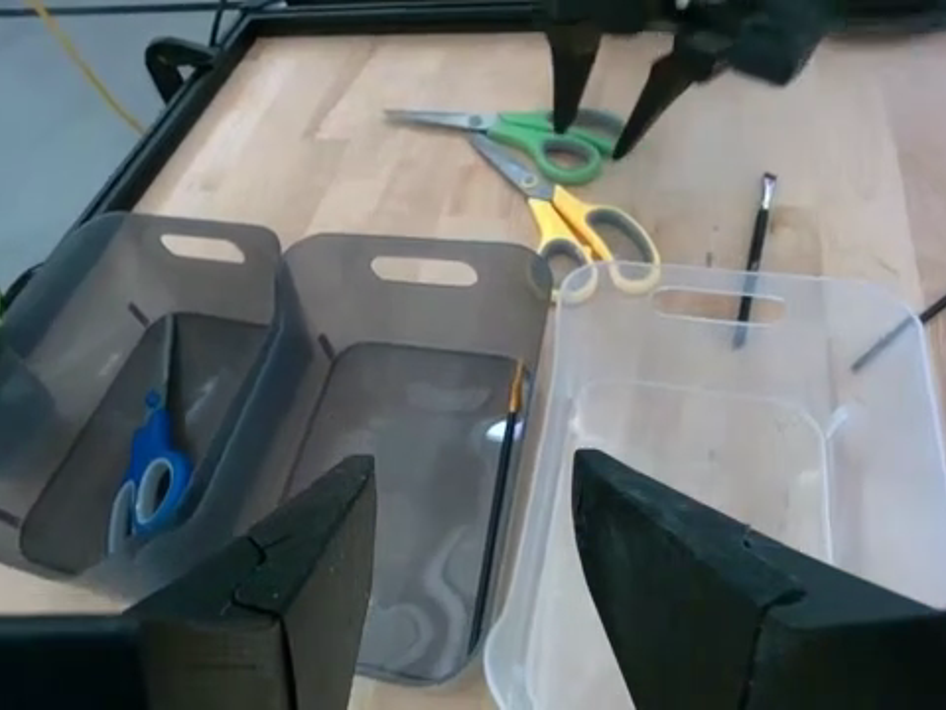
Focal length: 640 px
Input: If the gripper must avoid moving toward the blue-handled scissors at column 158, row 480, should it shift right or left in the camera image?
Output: right
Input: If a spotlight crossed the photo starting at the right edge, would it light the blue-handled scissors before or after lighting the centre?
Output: after
